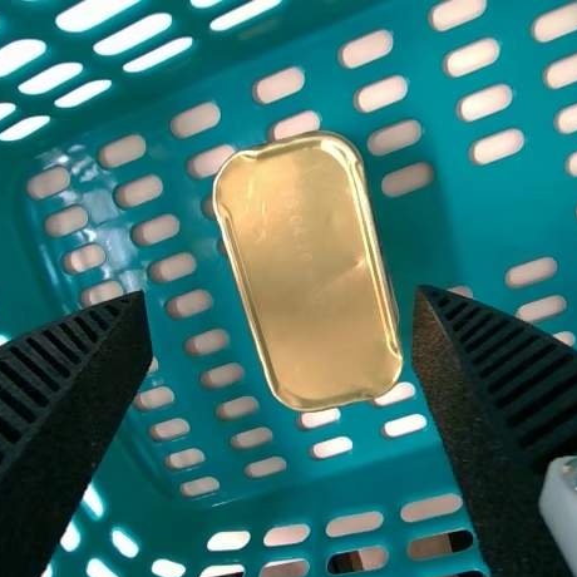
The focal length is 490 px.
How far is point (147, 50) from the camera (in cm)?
16.3
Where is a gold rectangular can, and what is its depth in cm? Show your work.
Location: (306, 271)
Edge pixels: (277, 142), (340, 405)
Size in pixels = sqrt((340 - 277)^2 + (405 - 142)^2) = 270 px
Actual size ≈ 9.4 cm
Depth = focal length * actual size / size in pixels = 490 * 9.4 / 270 = 17.1 cm
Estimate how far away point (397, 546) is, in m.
0.197
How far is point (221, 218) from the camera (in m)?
0.164
